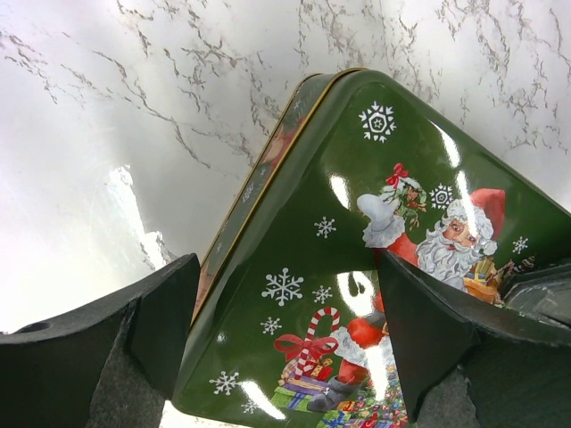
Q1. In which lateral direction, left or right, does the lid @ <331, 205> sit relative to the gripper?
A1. Right

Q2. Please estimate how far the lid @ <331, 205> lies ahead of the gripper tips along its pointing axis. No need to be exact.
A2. 1 centimeter

